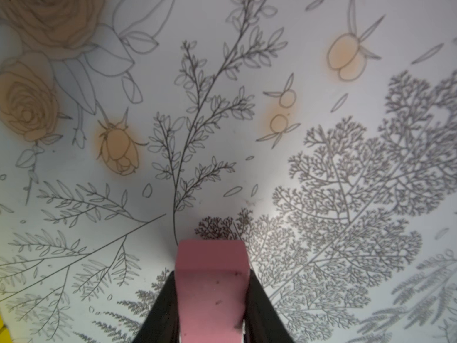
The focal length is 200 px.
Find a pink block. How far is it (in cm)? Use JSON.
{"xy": [211, 271], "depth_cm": 7.9}
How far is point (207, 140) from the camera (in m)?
0.084
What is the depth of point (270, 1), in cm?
6.7
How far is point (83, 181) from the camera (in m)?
0.093
